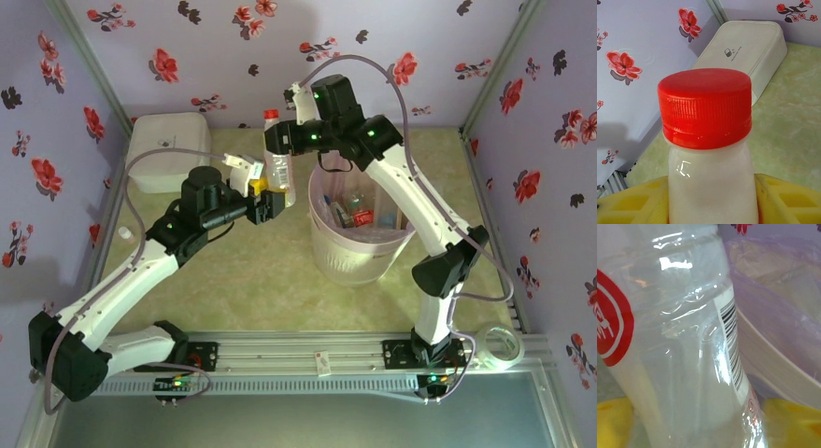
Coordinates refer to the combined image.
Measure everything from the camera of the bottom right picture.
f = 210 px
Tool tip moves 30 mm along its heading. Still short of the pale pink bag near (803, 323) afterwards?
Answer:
Yep.
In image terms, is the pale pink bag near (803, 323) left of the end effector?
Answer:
Nope.
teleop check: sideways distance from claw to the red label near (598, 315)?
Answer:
0.027 m left.
